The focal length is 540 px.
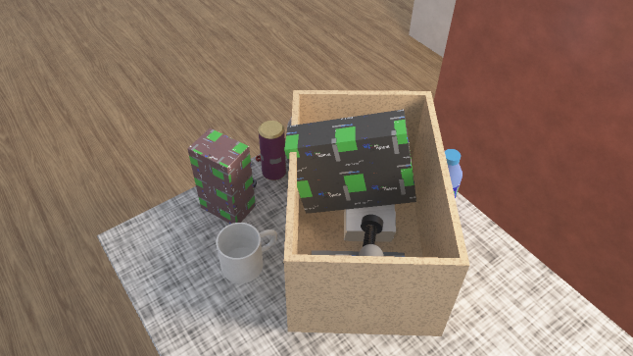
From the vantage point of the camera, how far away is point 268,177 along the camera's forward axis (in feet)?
3.763

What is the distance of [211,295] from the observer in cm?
97.4

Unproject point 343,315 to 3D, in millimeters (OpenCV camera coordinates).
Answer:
(43, 222, 885)

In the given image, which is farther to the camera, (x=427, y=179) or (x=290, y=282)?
(x=427, y=179)

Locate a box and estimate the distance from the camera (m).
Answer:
(353, 162), 0.920 m

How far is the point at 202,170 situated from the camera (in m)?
0.996

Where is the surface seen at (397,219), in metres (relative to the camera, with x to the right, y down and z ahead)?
(0.161, 0.082, 1.092)

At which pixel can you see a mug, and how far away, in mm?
(240, 246), 1036 mm

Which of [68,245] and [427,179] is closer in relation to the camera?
[427,179]

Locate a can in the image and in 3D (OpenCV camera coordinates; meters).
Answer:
(272,150), at (-0.089, -0.056, 1.084)

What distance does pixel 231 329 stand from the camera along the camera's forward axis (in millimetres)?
933

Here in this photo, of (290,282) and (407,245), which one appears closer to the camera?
(290,282)

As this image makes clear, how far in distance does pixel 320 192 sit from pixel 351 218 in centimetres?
7.9

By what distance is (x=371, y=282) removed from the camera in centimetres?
80.8

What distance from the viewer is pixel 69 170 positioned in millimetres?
2166

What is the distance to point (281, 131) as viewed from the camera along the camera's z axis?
1068 mm

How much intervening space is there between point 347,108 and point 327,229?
0.795 feet

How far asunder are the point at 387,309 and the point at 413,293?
0.060m

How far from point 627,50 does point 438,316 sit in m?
0.628

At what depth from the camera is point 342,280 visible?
80.5 cm
